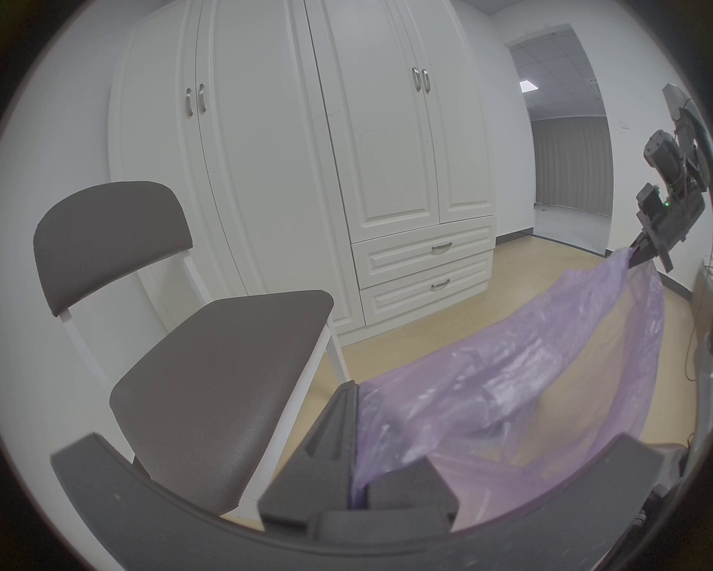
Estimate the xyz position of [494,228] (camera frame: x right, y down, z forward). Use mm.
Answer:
(736, -306, 862)

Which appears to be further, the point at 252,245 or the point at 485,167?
the point at 485,167

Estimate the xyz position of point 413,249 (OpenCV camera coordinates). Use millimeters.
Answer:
(234, -149, 755)

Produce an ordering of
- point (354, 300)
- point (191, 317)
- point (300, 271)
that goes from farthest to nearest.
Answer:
1. point (354, 300)
2. point (300, 271)
3. point (191, 317)

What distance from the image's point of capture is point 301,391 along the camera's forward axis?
25.3cm

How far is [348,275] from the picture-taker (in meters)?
0.717

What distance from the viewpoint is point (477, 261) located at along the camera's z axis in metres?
0.906

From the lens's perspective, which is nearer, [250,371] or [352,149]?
[250,371]

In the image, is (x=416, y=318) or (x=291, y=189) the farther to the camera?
(x=416, y=318)

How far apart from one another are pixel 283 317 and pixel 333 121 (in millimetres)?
612

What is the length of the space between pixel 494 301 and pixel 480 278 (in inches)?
5.87

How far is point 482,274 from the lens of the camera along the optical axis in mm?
954

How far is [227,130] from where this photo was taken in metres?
0.411

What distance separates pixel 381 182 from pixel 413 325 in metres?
0.648

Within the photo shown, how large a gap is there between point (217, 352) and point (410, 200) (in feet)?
2.421

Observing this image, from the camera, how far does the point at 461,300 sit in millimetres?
985

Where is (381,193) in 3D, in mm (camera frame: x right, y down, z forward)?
(90, -330, 638)

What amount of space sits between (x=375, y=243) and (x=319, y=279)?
0.796 ft

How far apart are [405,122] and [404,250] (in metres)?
0.493

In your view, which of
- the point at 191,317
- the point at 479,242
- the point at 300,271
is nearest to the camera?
the point at 191,317

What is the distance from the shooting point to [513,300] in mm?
882

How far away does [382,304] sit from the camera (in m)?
0.818

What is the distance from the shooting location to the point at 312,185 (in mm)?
561
